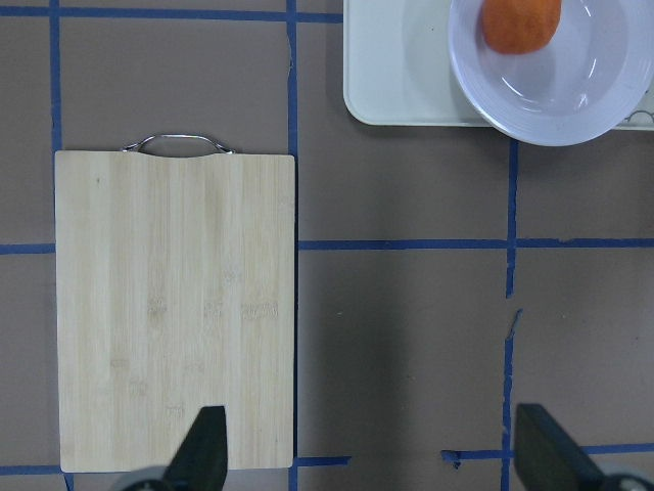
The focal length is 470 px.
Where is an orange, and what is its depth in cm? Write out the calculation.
Position in the image: (518, 26)
Edge pixels: (482, 27), (556, 27)
Span in pixels = 556 - 482 = 74 px
Actual span ≈ 6.9 cm
Distance = focal length * actual span / span in pixels = 470 * 6.9 / 74 = 43.8 cm
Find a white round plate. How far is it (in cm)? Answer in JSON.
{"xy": [559, 94], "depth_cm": 51.7}
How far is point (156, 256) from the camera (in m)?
0.484
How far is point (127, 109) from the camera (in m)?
0.487
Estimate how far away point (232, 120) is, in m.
0.495
